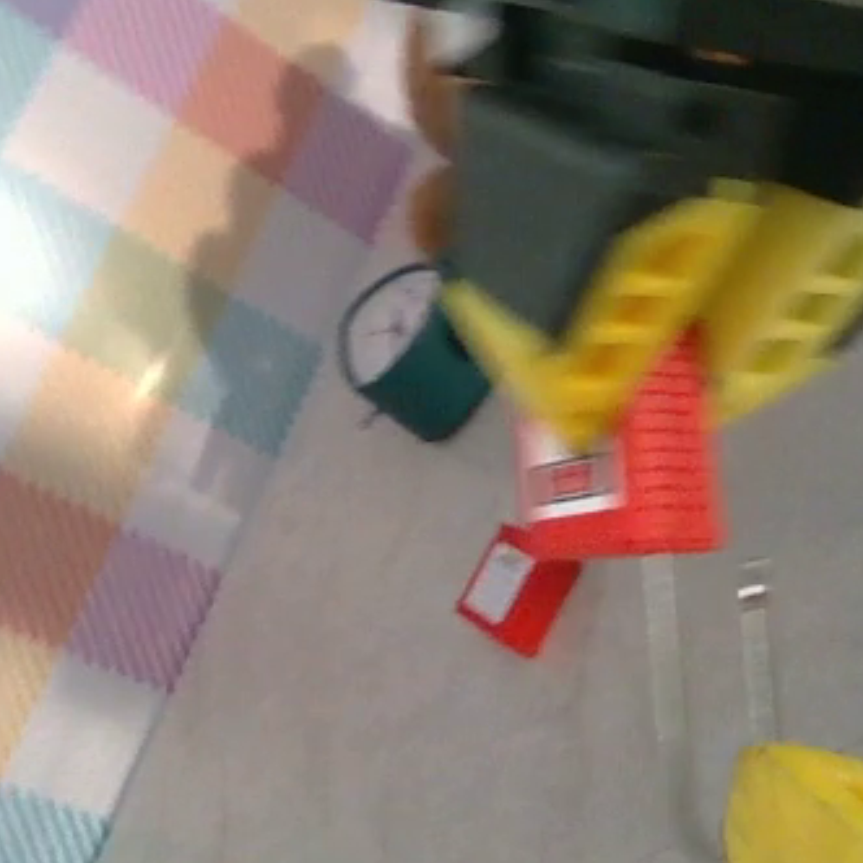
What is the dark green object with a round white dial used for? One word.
Timekeeping
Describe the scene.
A gripper with yellow fingers is at a red object with a white label, above a grey surface. A smaller red item, a dark green clock, thin metal strips and part of a yellow object are also in view. A pastel checkered cloth covers the left side, and the image is somewhat blurry.
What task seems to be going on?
The gripper seems to be picking up or moving a red object.
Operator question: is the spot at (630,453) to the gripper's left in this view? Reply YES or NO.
NO
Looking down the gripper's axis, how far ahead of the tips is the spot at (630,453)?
approximately 94 millimeters
